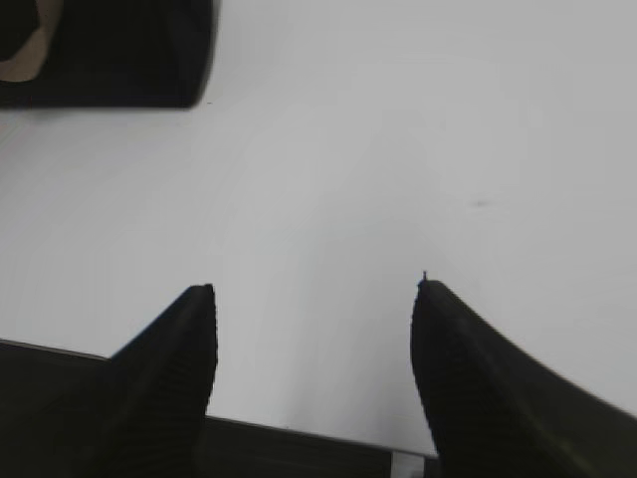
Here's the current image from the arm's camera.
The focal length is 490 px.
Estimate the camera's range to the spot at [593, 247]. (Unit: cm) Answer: 35 cm
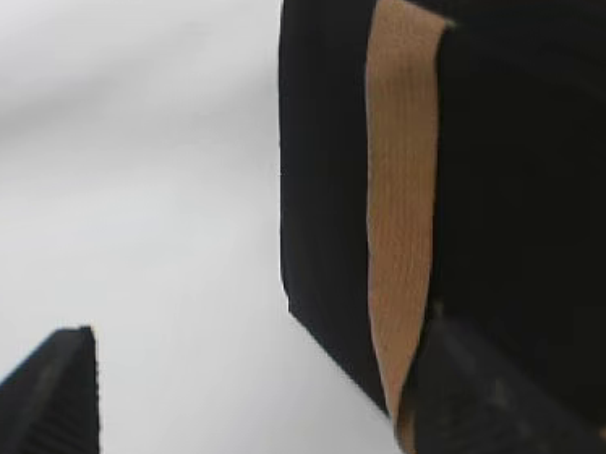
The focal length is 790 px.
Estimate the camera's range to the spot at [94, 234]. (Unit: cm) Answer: 46 cm
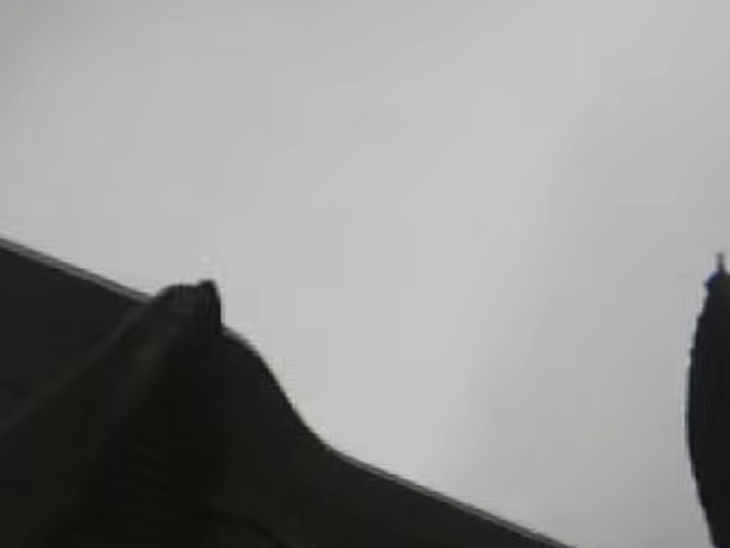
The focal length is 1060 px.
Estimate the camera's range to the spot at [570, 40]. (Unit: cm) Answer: 39 cm
